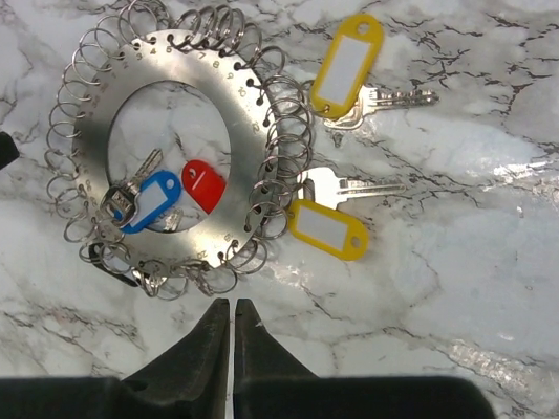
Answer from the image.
Q: To separate the silver key at (334, 191) from the red tag at (206, 185) by inserting the gripper between them, on which side of the silver key at (334, 191) does it enter in the image, right or left?
A: left
Q: Looking at the front of a transparency of this image, is the silver key at (334, 191) on the left or right of the red tag at (206, 185)?
A: right
